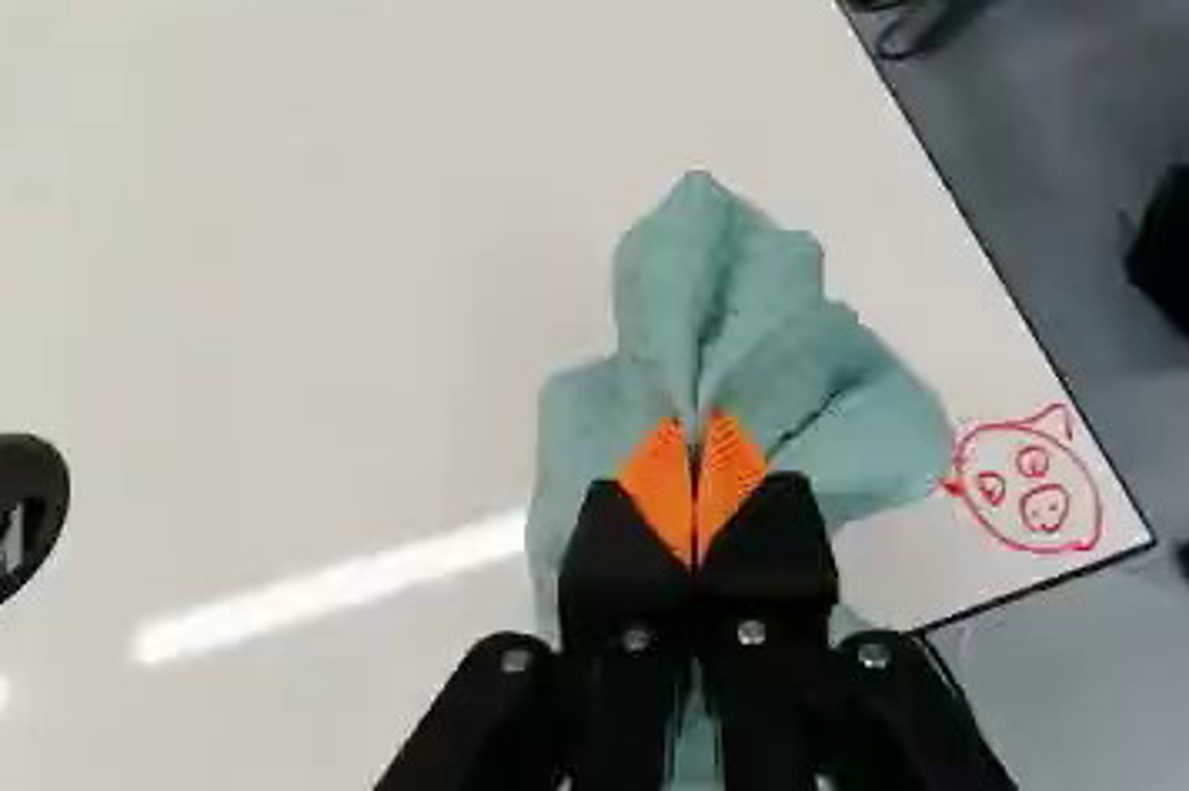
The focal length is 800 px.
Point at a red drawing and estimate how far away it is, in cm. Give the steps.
Position in the image: (1027, 485)
Endpoints: (997, 426), (1044, 551)
Size in the image = √((1044 − 997)² + (551 − 426)²) = 134 px
Actual size ≈ 5.3 cm
Distance from the camera = focal length × actual size ÷ size in the image = 800 × 5.3 ÷ 134 = 31.6 cm
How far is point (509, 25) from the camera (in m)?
0.474
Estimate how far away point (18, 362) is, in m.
0.398
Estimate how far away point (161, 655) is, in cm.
32.5
